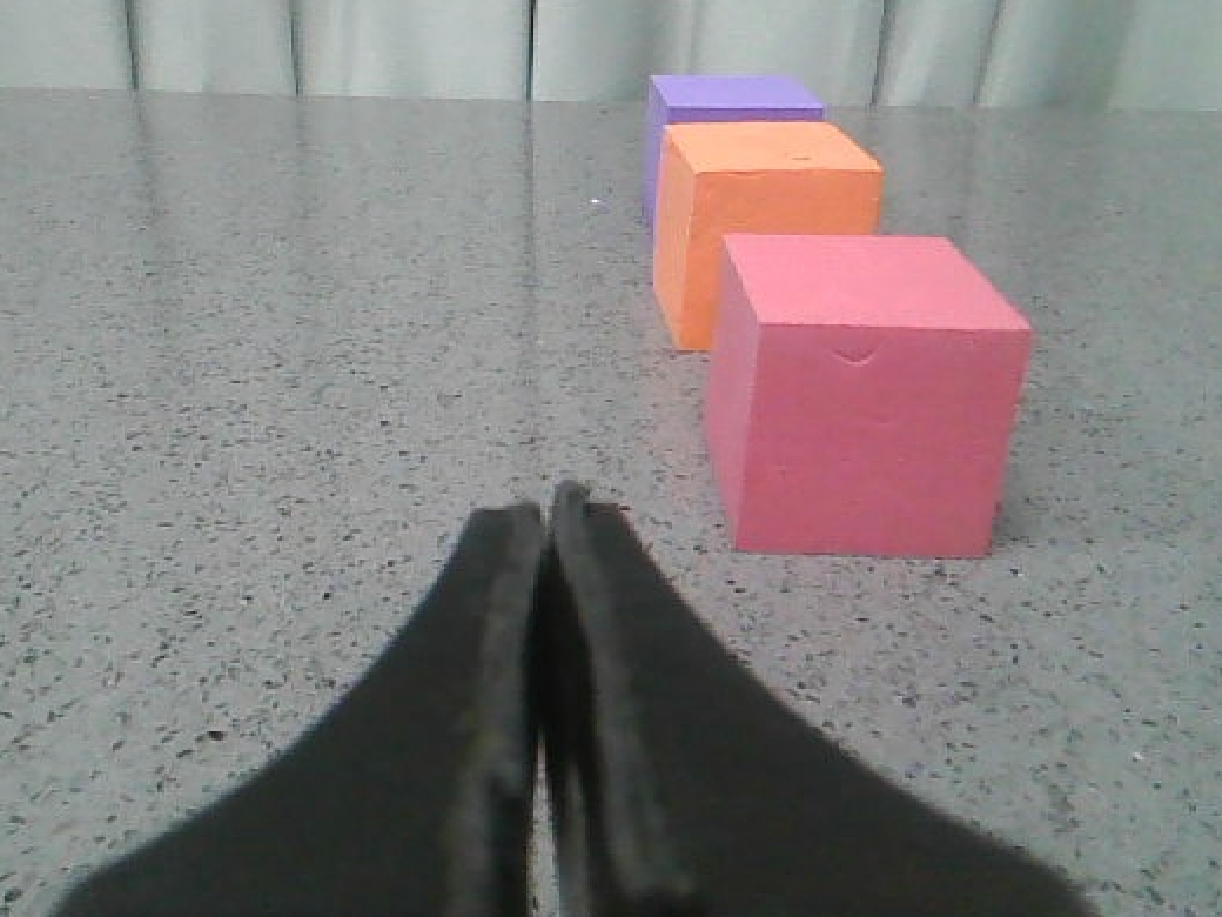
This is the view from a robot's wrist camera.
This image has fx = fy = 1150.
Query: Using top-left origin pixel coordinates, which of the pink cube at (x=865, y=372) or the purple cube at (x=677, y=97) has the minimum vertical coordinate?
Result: the purple cube
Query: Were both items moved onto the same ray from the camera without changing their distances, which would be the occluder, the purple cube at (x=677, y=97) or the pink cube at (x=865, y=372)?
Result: the pink cube
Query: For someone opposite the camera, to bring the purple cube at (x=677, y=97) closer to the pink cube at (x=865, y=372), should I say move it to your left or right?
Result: left
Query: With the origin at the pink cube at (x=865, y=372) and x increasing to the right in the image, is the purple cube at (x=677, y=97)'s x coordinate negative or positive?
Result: negative
